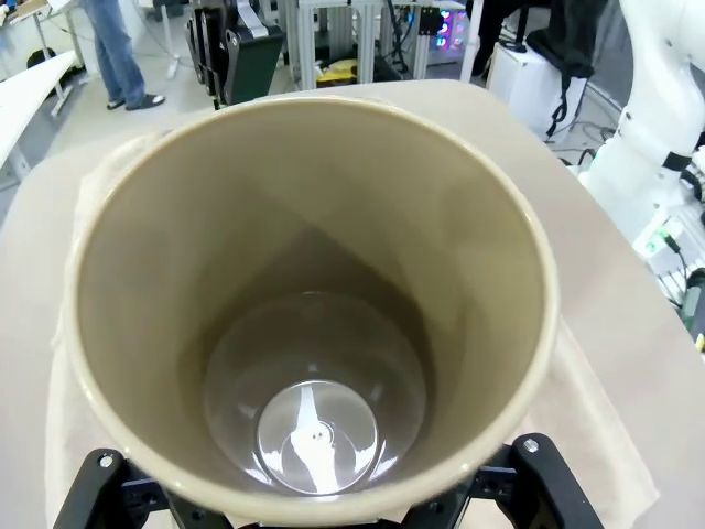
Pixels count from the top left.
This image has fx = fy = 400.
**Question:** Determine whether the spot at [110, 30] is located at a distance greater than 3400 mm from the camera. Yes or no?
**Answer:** no

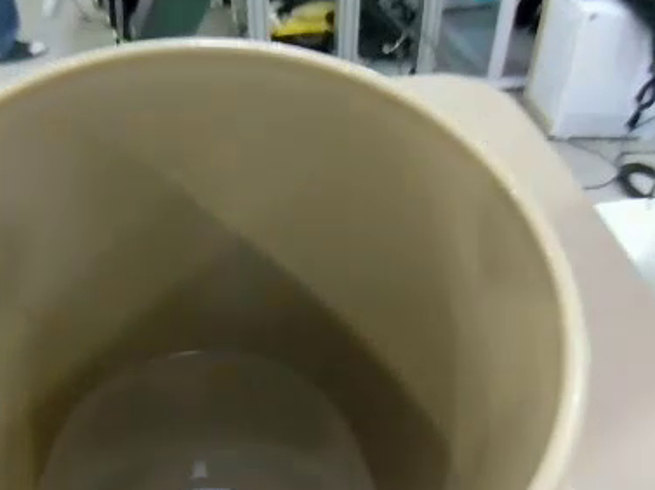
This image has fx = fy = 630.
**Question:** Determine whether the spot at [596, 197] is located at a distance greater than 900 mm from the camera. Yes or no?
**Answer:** yes

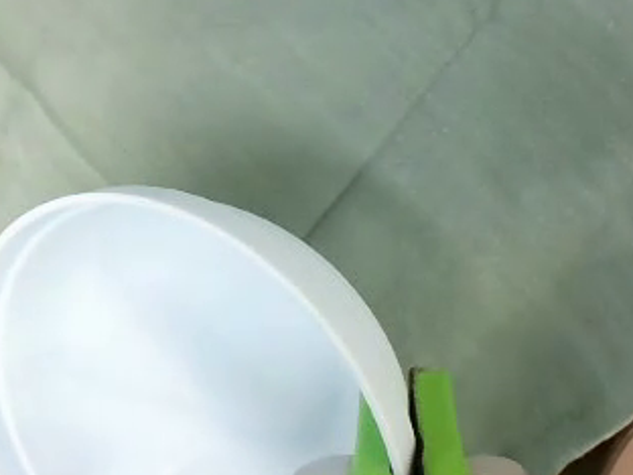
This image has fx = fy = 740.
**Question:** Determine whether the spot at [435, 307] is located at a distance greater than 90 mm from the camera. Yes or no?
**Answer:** yes

